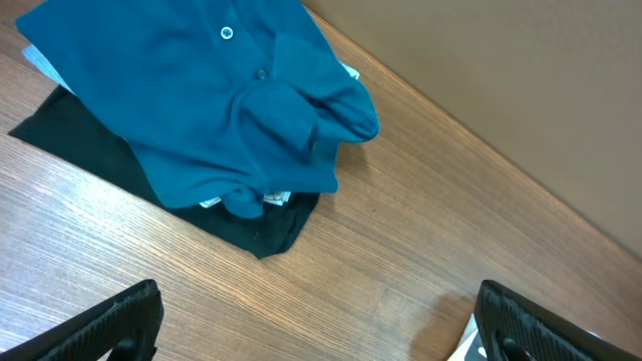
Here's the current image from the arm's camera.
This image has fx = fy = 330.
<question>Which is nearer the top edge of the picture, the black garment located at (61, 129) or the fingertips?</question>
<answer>The black garment located at (61, 129).</answer>
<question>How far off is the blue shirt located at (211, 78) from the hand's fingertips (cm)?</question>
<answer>About 24.8 centimetres.</answer>
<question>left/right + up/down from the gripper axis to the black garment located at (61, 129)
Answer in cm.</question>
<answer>Left by 25.8 centimetres, then down by 2.3 centimetres.</answer>
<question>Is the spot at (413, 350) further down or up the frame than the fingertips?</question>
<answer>Down.</answer>
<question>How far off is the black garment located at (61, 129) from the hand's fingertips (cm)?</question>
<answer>About 35.2 centimetres.</answer>
